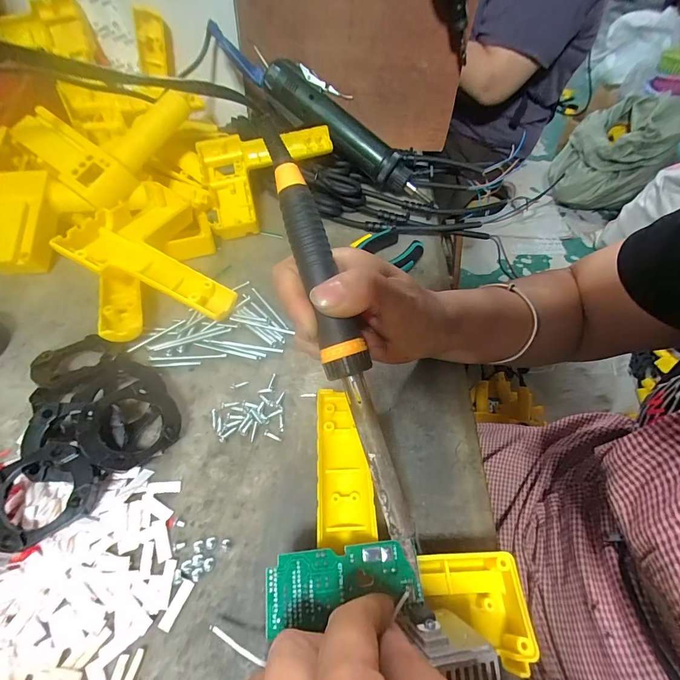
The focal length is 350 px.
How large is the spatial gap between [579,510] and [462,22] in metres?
0.543

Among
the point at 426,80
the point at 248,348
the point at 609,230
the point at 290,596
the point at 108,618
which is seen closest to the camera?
the point at 290,596

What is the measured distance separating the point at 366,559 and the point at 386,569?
1.1 cm

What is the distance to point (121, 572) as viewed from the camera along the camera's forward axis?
20.0 cm

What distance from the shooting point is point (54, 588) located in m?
0.194

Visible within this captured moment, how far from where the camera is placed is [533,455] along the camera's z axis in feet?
1.360

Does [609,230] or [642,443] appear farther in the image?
[609,230]

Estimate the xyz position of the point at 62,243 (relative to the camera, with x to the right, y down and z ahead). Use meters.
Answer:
(-0.232, -0.080, 0.294)

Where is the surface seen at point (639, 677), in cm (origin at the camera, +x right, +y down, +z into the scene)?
(20.8, 23.4, 24.4)

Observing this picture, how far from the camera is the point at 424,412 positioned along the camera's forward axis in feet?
0.879

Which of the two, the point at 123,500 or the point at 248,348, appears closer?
the point at 123,500

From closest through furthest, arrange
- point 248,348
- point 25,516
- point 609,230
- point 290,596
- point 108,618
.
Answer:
1. point 290,596
2. point 108,618
3. point 25,516
4. point 248,348
5. point 609,230

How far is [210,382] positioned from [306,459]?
0.101m

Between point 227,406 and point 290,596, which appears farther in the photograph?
point 227,406

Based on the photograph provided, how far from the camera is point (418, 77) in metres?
0.469

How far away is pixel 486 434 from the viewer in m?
0.478

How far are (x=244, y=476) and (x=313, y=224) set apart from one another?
0.169m

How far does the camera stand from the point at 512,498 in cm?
39.7

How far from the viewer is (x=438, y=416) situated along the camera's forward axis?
0.266 metres

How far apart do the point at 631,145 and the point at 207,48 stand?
1.945m

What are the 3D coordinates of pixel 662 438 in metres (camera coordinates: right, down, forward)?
(0.195, 0.060, 0.213)

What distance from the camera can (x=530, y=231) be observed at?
1776mm

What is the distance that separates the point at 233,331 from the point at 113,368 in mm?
93
